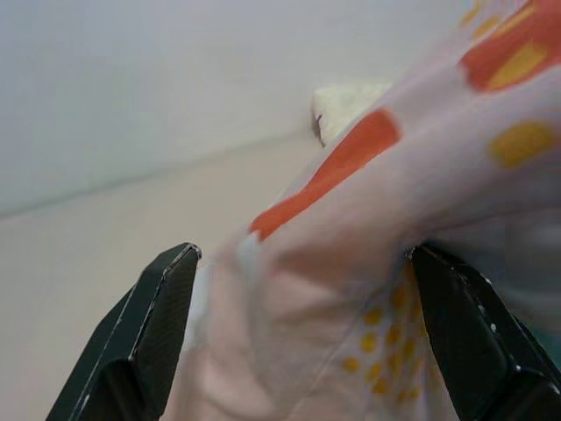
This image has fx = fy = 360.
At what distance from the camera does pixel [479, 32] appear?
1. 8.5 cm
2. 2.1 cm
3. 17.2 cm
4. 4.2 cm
1. 8.5 cm
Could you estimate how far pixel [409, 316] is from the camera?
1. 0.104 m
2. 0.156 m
1. 0.104 m
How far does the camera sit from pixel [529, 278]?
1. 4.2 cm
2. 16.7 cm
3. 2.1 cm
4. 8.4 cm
4. 8.4 cm
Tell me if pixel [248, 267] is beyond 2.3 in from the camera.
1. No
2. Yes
2. Yes
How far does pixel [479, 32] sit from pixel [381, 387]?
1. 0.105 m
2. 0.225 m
1. 0.105 m
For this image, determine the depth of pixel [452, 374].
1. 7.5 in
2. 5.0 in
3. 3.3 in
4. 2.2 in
3. 3.3 in
